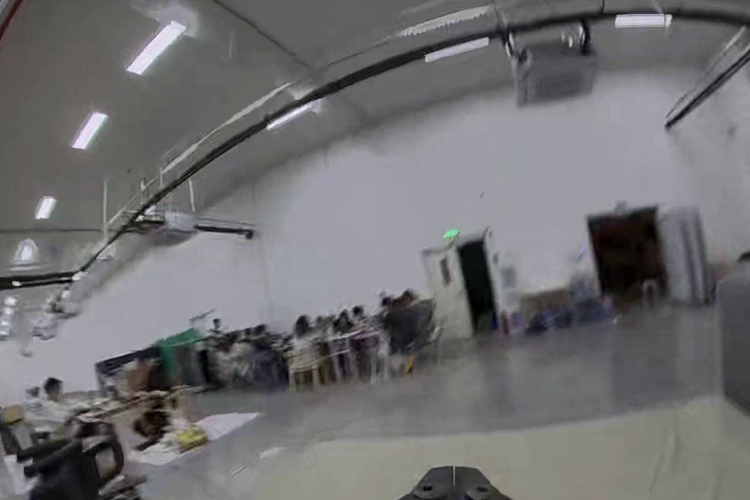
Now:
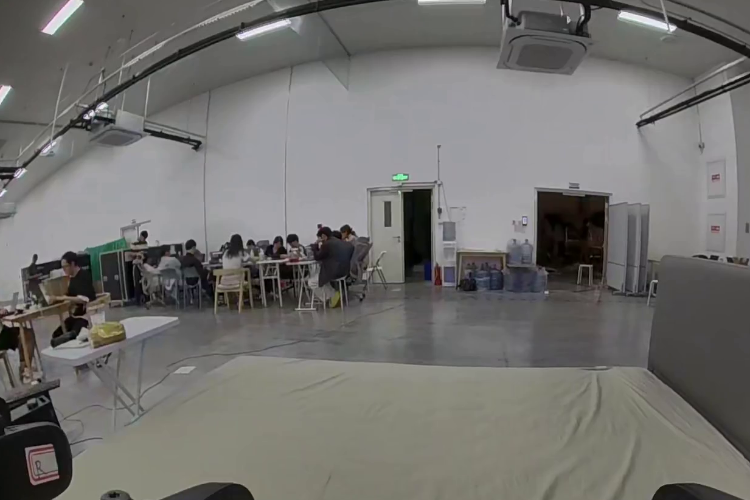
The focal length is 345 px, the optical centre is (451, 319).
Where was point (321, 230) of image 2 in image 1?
[384, 299]
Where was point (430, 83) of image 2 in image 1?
[458, 135]
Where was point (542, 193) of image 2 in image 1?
[592, 220]
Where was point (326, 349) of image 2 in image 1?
[407, 416]
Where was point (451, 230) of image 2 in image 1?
[509, 275]
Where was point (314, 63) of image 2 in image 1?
[345, 137]
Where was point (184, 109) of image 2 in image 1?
[230, 202]
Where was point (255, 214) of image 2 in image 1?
[316, 290]
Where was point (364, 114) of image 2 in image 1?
[402, 178]
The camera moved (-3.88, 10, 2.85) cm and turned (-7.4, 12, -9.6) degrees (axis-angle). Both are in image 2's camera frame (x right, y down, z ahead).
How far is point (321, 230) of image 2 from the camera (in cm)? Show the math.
Match in image 1: (384, 299)
Lens distortion: too large to triangulate
Depth by eye ≈ 484.8 cm
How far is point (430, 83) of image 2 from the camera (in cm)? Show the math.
Match in image 1: (458, 135)
Lens distortion: too large to triangulate
Depth by eye ≈ 617.9 cm
